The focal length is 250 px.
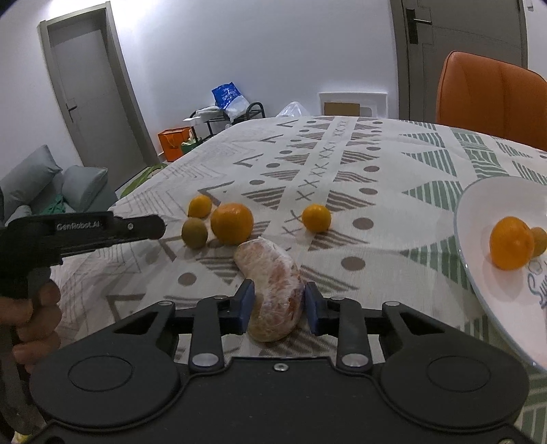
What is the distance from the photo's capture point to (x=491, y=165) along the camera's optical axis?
245 millimetres

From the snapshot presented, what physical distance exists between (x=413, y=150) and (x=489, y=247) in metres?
0.197

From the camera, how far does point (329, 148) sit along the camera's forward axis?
1.098ft

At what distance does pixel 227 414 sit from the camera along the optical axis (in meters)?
0.039

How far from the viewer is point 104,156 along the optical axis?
2.048 metres

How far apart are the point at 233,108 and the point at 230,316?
6.135 feet

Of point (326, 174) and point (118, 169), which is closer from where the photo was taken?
point (326, 174)

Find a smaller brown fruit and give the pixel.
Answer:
(539, 241)

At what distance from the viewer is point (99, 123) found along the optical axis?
1903 mm

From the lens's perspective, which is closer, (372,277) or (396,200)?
(372,277)

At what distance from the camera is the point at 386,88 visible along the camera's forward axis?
4.363 ft

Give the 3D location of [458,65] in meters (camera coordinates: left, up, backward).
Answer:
(-0.452, 0.408, -0.432)

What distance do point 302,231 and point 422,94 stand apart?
5.051ft

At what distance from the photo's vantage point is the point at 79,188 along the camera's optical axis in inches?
46.56

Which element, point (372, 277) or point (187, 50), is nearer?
point (372, 277)

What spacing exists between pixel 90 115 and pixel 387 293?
2746mm

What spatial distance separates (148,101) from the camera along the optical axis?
2198 mm

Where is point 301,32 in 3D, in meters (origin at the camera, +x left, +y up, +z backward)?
(-0.131, 1.250, -1.305)
